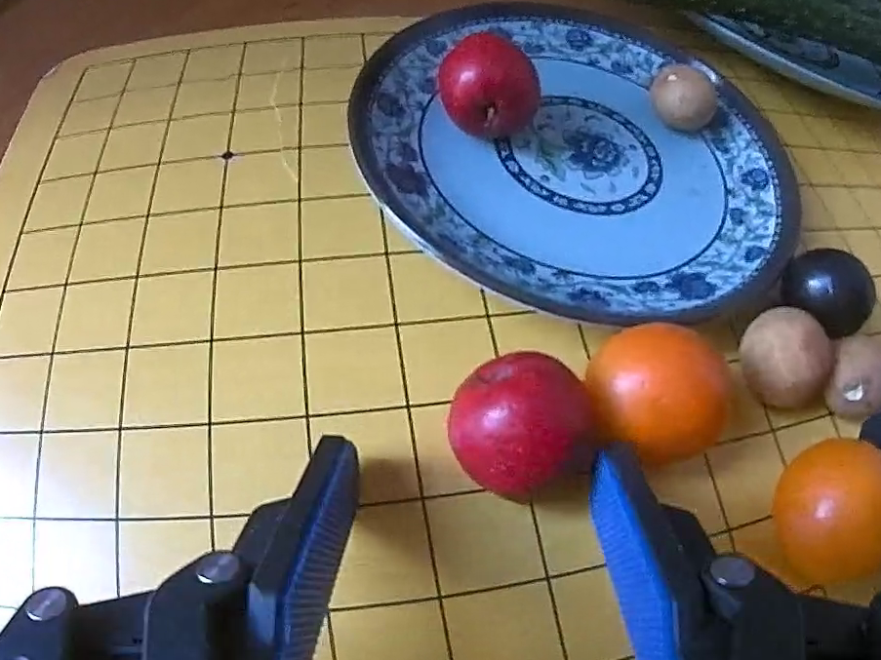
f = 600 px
**To move the patterned plate at (746, 41) closer to the middle of the picture, which way would it have to go, left or right?**
Left

**Reading the scene right to left like a line of text, which comes first, the small tan fruit at (681, 94) or the red apple at (519, 424)?**
The small tan fruit

